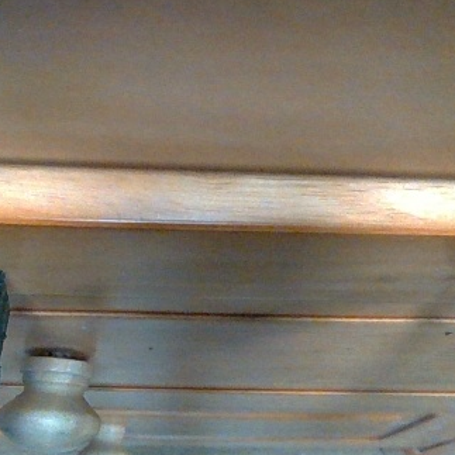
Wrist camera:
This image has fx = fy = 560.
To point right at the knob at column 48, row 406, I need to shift 3.7 cm left and 3.6 cm down.
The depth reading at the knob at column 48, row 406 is 11.9 cm.
